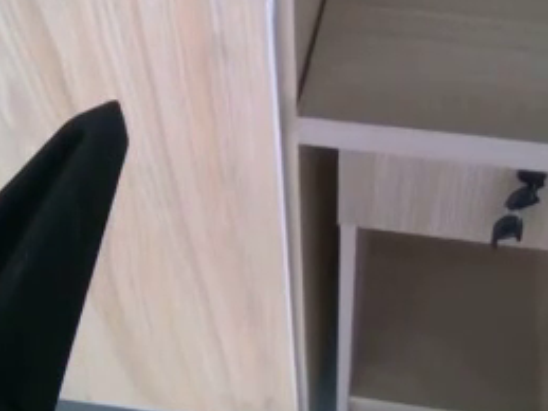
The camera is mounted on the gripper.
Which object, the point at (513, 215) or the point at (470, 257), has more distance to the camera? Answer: The point at (470, 257), by depth.
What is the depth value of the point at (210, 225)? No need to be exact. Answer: Roughly 65 centimetres from the viewpoint.
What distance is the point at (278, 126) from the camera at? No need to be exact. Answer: Depth: 52 centimetres.
